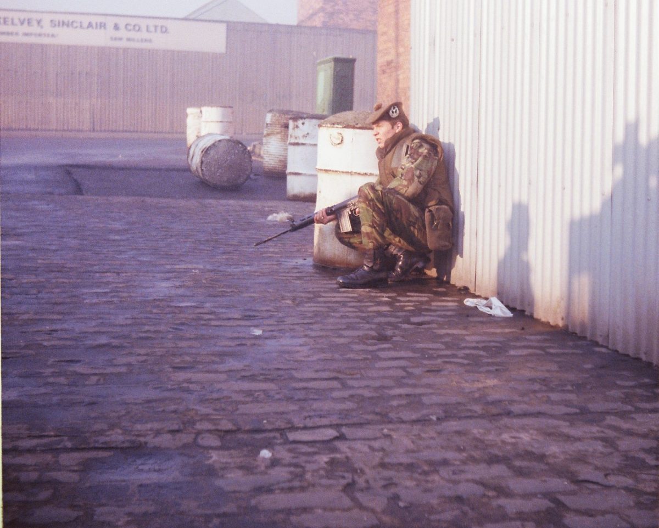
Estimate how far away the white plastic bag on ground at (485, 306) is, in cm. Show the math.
Opposite edges: (466, 298), (512, 316)
Physical size ≈ 35.8 cm
Size in pixels = √((512 − 466)² + (316 − 298)²) = 49 px
Focal length ≈ 800 px
Distance = focal length × physical size ÷ size in pixels = 800 × 35.8 ÷ 49 = 584.5 cm
